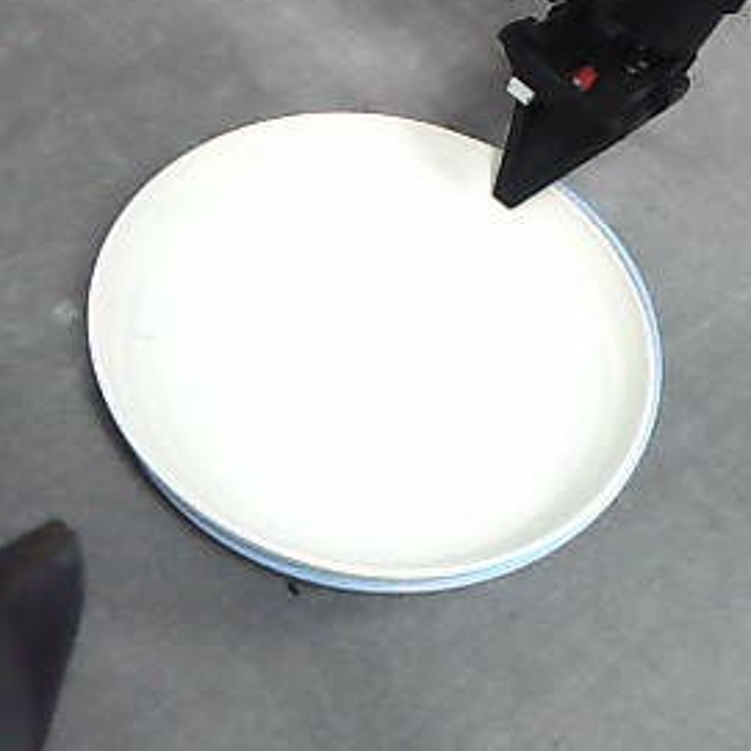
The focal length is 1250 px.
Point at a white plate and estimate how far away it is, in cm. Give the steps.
Pixel: (386, 378)
Edge pixels: (92, 351), (658, 351)
Apparent span = 658 - 92 = 566 px
Real span: about 20.7 cm
Depth = focal length * real span / apparent span = 1250 * 20.7 / 566 = 45.7 cm
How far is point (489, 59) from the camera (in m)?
0.591
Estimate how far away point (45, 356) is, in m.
0.452
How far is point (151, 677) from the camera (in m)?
0.394
